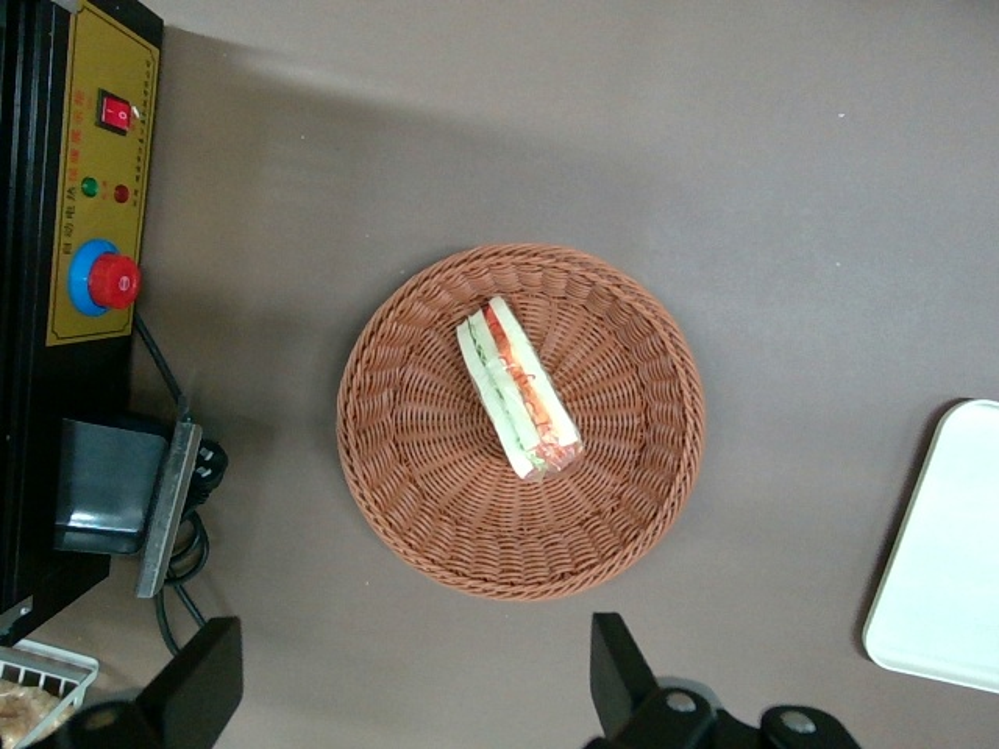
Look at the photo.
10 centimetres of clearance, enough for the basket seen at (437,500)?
No.
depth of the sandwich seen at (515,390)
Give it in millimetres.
It's roughly 436 millimetres from the lens.
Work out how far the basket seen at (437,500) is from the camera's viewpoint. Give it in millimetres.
Depth: 538 millimetres.
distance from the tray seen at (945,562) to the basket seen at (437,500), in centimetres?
Around 46.6 centimetres, point to point.
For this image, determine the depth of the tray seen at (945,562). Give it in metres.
It's roughly 0.550 metres from the lens.
